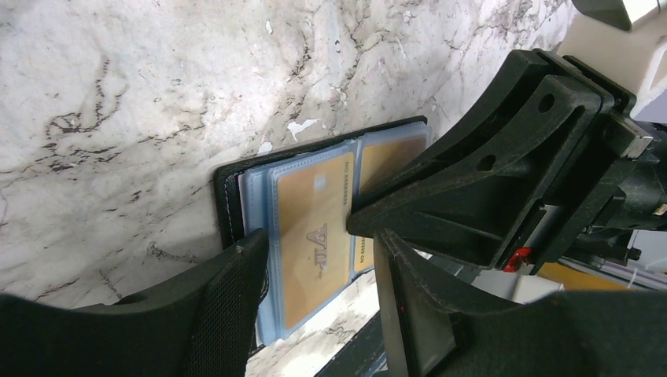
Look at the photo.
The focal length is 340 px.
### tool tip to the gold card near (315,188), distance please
2.8 centimeters.

